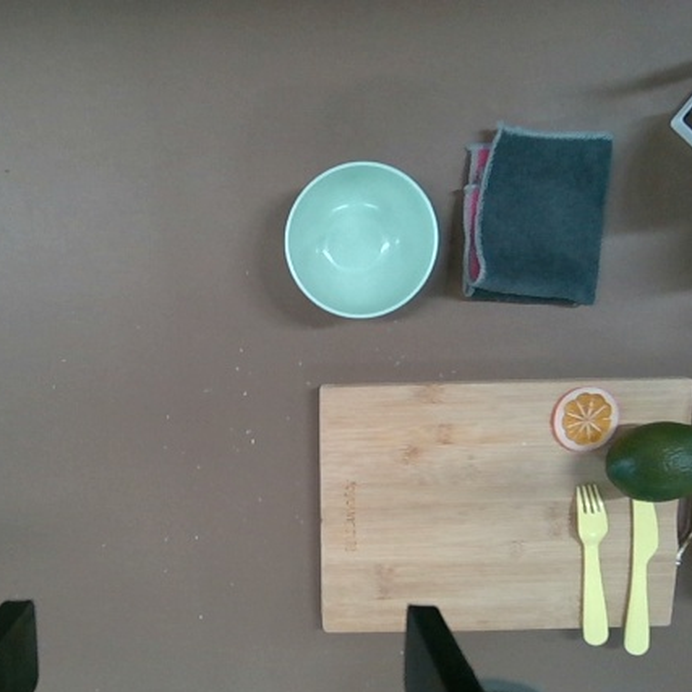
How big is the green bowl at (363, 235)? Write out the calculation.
Physical size ≈ 12.1 cm
Edges: (362, 162), (362, 316)
Apparent size = 316 − 162 = 154 px
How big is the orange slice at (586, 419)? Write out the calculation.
Physical size ≈ 5.7 cm
Edges: (553, 419), (618, 419)
Apparent size = 618 − 553 = 65 px
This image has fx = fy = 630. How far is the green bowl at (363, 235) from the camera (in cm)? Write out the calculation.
Distance from the camera = focal length × physical size ÷ apparent size = 630 × 12.1 ÷ 154 = 49.5 cm
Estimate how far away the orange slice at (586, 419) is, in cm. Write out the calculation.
Distance from the camera = focal length × physical size ÷ apparent size = 630 × 5.7 ÷ 65 = 55.2 cm
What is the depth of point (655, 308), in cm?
54.7
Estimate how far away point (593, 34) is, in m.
0.509
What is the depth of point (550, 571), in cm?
58.0
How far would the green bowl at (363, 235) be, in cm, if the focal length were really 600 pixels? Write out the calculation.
Distance from the camera = focal length × physical size ÷ apparent size = 600 × 12.1 ÷ 154 = 47.1 cm
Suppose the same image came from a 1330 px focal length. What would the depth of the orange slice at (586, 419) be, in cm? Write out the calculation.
Distance from the camera = focal length × physical size ÷ apparent size = 1330 × 5.7 ÷ 65 = 116.6 cm
